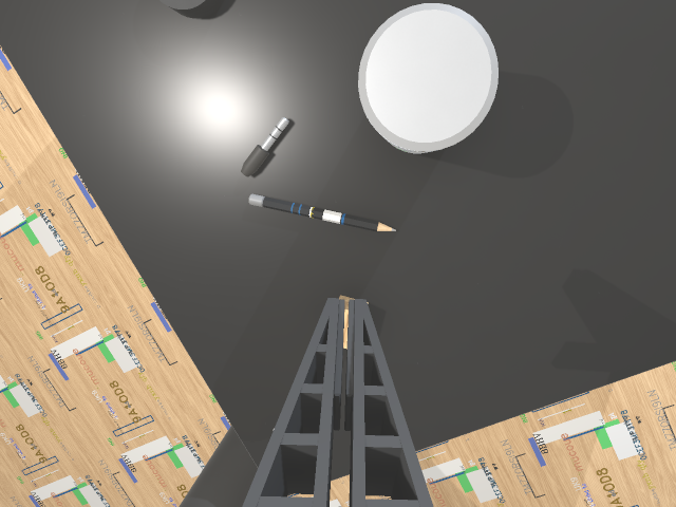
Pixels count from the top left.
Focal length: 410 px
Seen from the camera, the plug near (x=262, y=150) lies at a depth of 32 cm.
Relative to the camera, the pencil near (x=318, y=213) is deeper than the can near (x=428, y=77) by 14 cm.
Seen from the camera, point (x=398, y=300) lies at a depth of 34 cm.
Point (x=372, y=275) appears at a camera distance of 34 cm.
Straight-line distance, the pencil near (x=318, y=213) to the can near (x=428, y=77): 16 cm.
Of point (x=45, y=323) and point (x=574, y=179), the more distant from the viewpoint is point (x=45, y=323).
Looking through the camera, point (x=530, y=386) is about 34 cm away.
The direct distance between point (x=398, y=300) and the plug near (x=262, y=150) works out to 16 cm.
